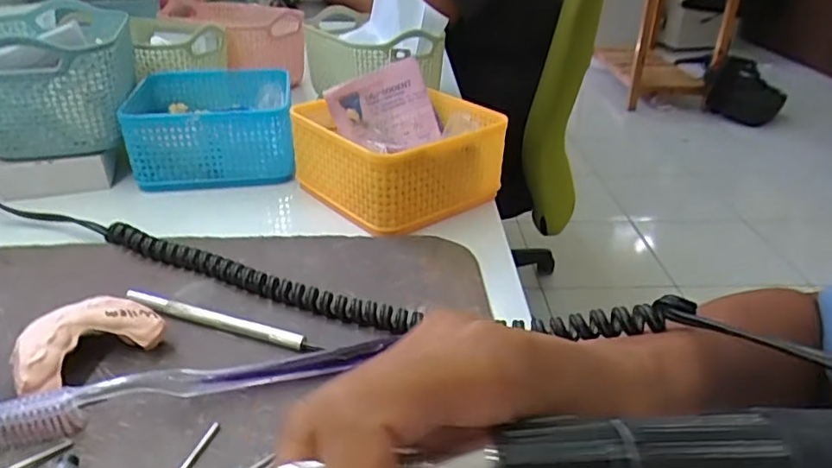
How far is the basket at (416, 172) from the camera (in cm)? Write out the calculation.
Edges: (294, 164), (505, 144)
True span across the view ≈ 16.9 cm
Span in the image = √((505 - 294)² + (164 - 144)²) = 212 px
Focal length ≈ 590 px
Distance = focal length × true span / span in the image = 590 × 16.9 / 212 = 47.0 cm
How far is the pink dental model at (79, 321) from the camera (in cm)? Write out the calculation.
Edges: (13, 384), (165, 321)
True span across the view ≈ 8.2 cm
Span in the image = √((165 - 13)² + (384 - 321)²) = 165 px
Distance = focal length × true span / span in the image = 590 × 8.2 / 165 = 29.3 cm
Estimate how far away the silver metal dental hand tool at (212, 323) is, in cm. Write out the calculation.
Edges: (126, 295), (322, 349)
True span across the view ≈ 11.1 cm
Span in the image = √((322 - 126)² + (349 - 295)²) = 203 px
Distance = focal length × true span / span in the image = 590 × 11.1 / 203 = 32.3 cm
